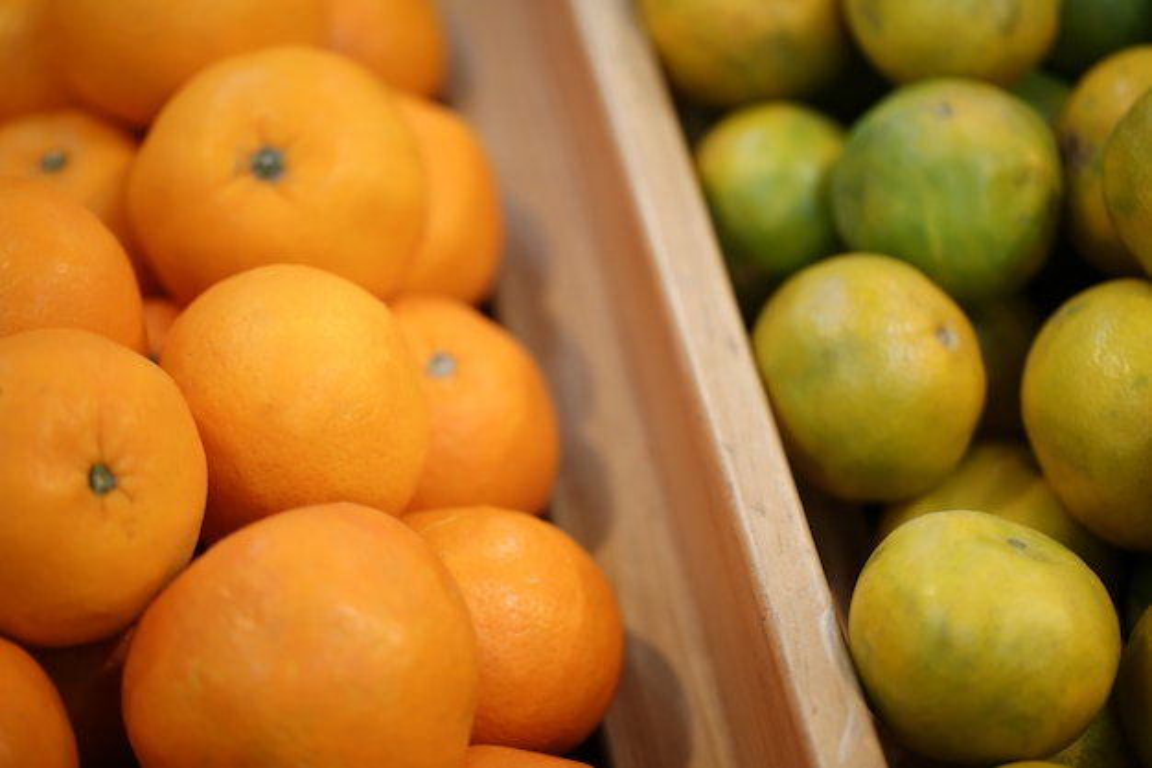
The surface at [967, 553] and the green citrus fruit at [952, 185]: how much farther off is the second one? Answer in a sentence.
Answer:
The additional distance from the camera to the green citrus fruit at [952, 185], beyond the surface at [967, 553], is 0.08 m.
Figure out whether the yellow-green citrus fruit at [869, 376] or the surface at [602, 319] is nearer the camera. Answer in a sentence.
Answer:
In the comparison between the surface at [602, 319] and the yellow-green citrus fruit at [869, 376], the closer to the camera is the yellow-green citrus fruit at [869, 376].
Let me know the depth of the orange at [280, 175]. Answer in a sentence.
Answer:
Seen from the camera, the orange at [280, 175] lies at a depth of 0.47 m.
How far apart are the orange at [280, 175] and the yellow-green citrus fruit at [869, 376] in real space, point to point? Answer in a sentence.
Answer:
The actual distance between the orange at [280, 175] and the yellow-green citrus fruit at [869, 376] is close to 0.16 m.
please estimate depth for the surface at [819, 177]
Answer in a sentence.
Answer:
The range from the camera to the surface at [819, 177] is 0.55 m.
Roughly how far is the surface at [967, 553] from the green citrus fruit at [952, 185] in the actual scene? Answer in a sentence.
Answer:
The straight-line distance between the surface at [967, 553] and the green citrus fruit at [952, 185] is 0.12 m.
